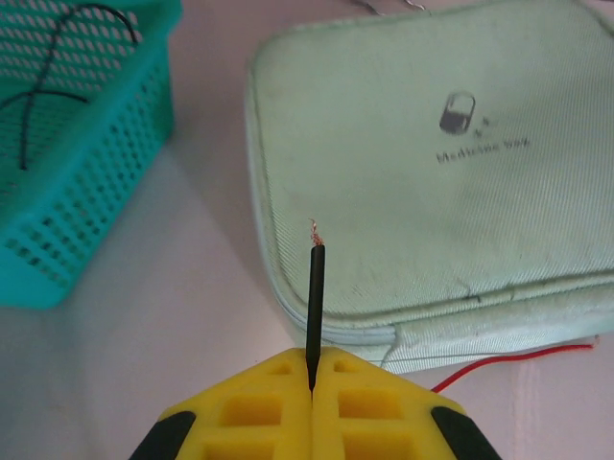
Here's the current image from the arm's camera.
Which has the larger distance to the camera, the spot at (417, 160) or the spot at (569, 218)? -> the spot at (417, 160)
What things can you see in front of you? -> I can see a teal plastic basket with dark wire in it, a pale green zip pouch, a red wire and a black wire with a bare copper end.
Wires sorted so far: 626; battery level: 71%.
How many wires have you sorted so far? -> I have sorted 626 wires so far.
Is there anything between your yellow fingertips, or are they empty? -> Holding a black wire
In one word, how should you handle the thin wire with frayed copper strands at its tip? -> Gently
